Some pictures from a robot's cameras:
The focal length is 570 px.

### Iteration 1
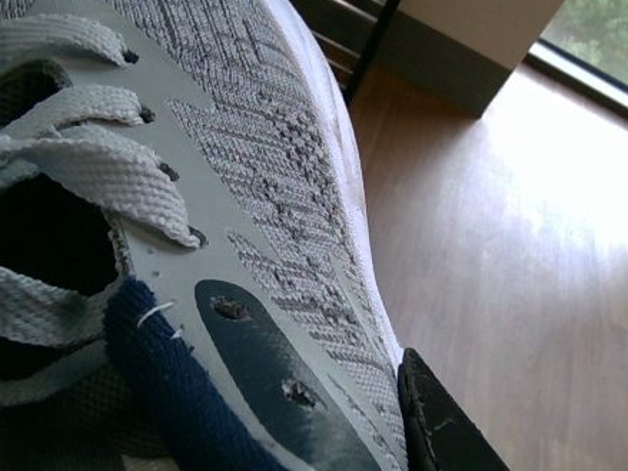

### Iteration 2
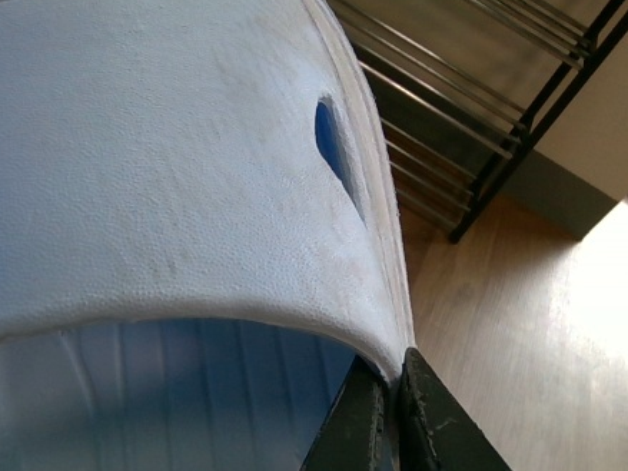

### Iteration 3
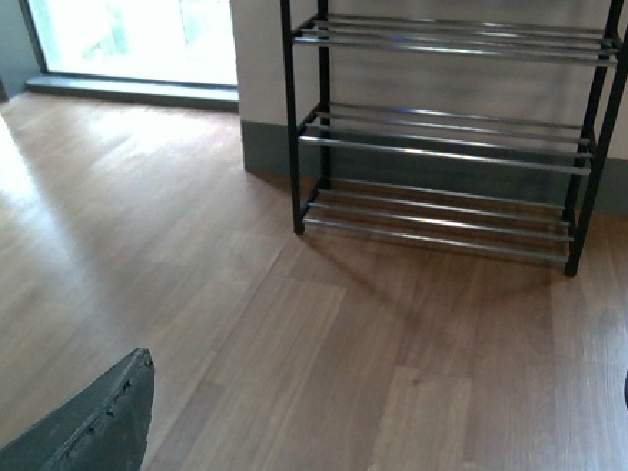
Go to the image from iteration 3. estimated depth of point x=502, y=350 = 81.5 centimeters
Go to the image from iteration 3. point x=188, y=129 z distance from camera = 155.6 centimeters
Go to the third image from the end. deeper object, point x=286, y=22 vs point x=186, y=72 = Point x=286, y=22
